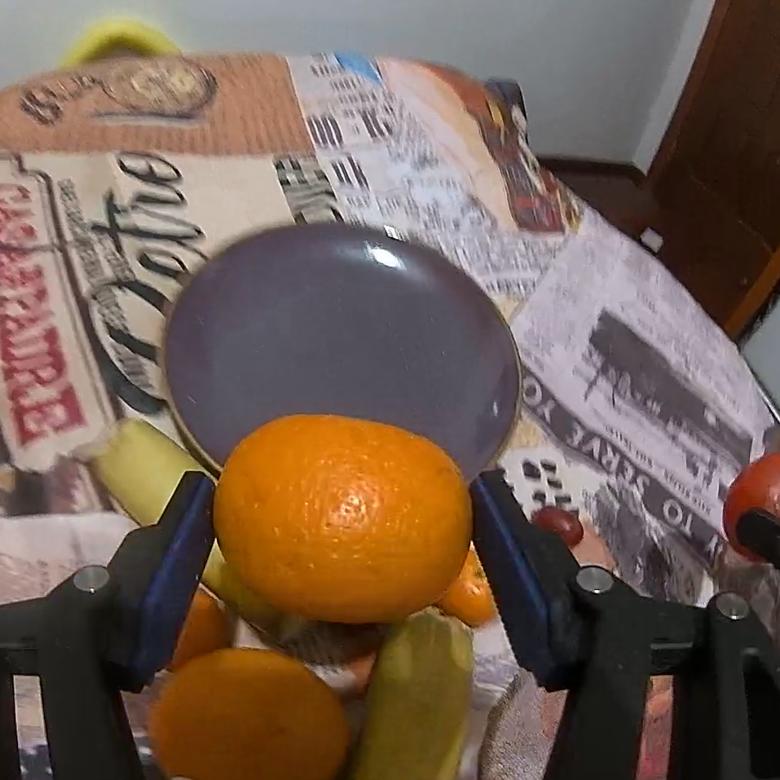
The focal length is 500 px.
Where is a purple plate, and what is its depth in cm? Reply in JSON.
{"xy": [305, 317], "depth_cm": 28.3}
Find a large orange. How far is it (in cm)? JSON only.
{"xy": [341, 519], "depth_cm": 9.7}
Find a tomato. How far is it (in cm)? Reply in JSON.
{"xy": [468, 601], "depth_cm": 18.1}
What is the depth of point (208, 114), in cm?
45.5
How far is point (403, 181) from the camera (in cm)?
43.2
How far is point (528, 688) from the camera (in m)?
0.168
